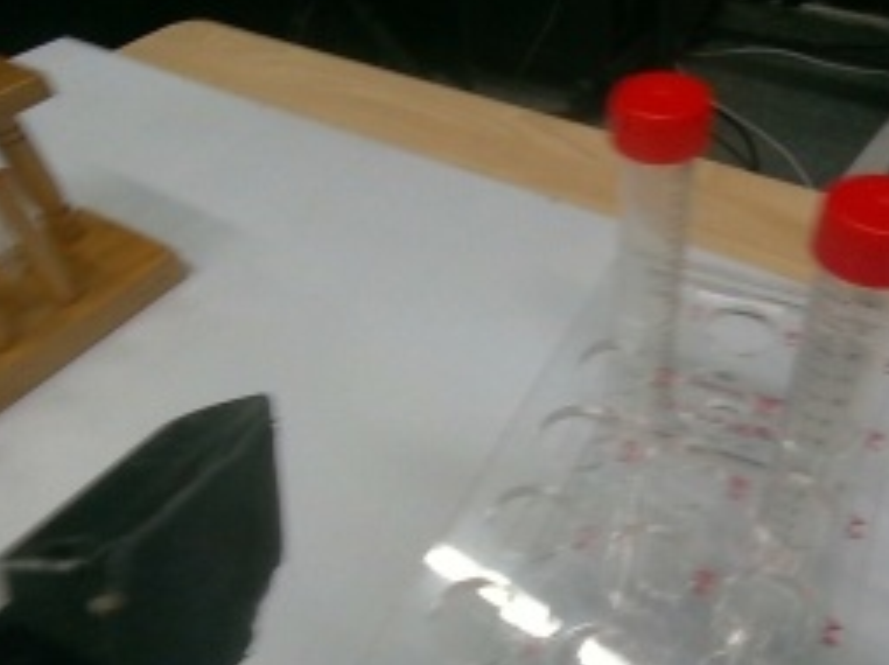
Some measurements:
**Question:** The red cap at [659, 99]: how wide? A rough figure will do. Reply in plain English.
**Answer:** Roughly 21mm.

